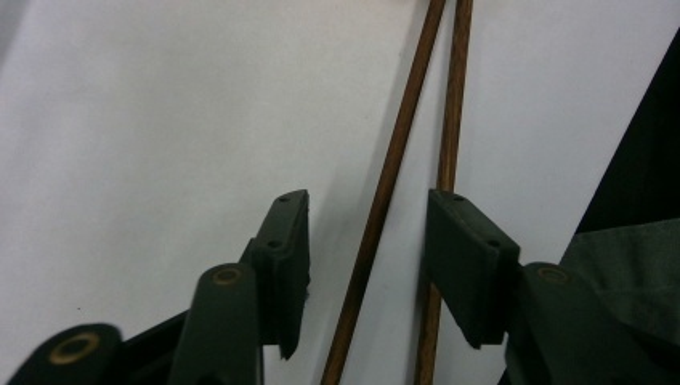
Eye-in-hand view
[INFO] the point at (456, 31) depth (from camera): 12.6 centimeters.
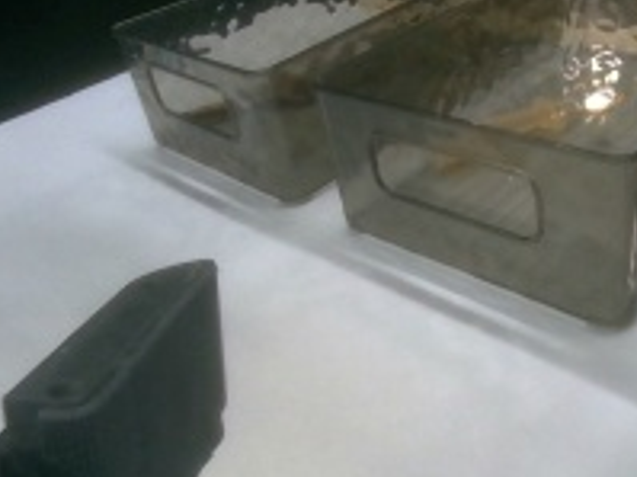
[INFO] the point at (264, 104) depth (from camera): 34.3 centimeters.
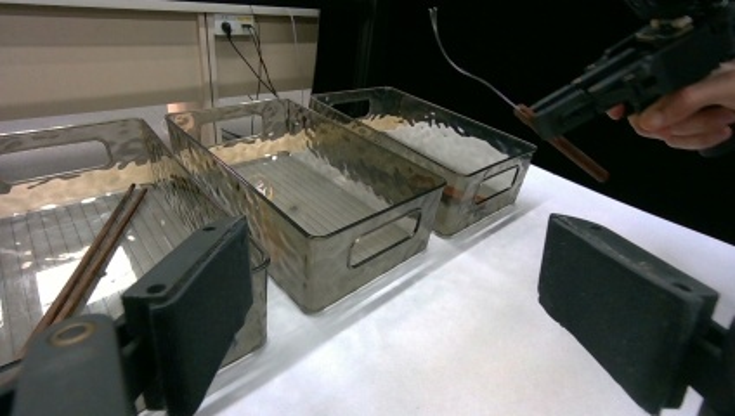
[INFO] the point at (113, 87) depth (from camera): 131.2 centimeters.
